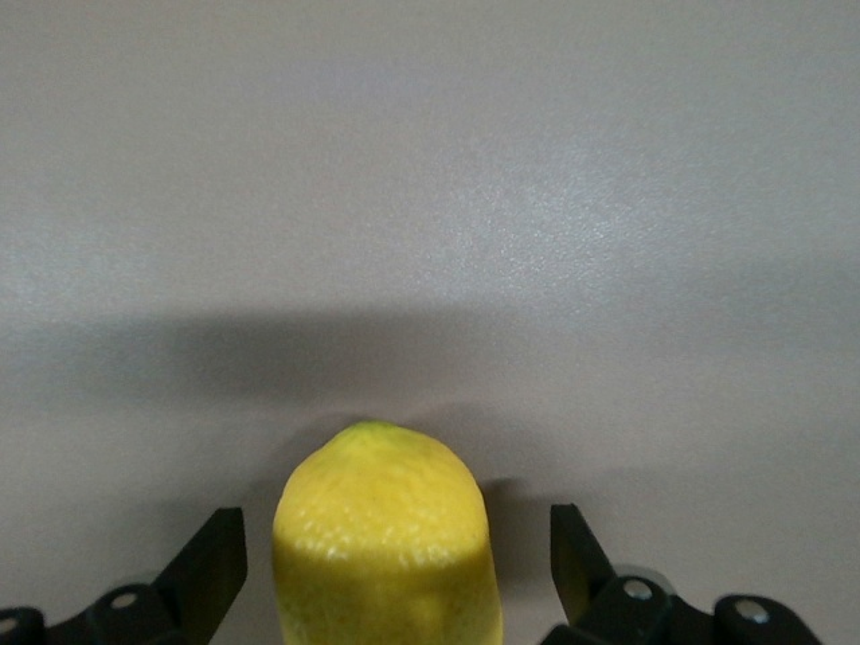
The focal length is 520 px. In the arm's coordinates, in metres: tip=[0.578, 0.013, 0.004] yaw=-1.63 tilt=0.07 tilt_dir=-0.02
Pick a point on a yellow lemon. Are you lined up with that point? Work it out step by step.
Yellow lemon: pixel (386, 538)
Spot straight below the gripper: (399, 513)
Offset right in the picture: about -0.001 m
Offset up in the picture: about 0.010 m (measured parallel to the ground, though from here the point appears below the landing spot)
Picture right, in the arm's axes = (cos(yaw), sin(yaw)) = (cos(-1.63), sin(-1.63)) = (-0.059, -0.998)
Picture up, in the arm's axes = (-sin(yaw), cos(yaw)) = (0.998, -0.059)
Move = offset right * picture right + offset up * picture up = -0.001 * (-0.059, -0.998) + 0.010 * (0.998, -0.059) = (0.010, 0.000) m
Goal = tip + move = (0.578, 0.013) + (0.010, 0.000) = (0.588, 0.013) m
Distance to move = sqrt(0.010^2 + 0.000^2) = 0.010 m
Lined up (within 0.02 m)? 0.010 < 0.02, so yes
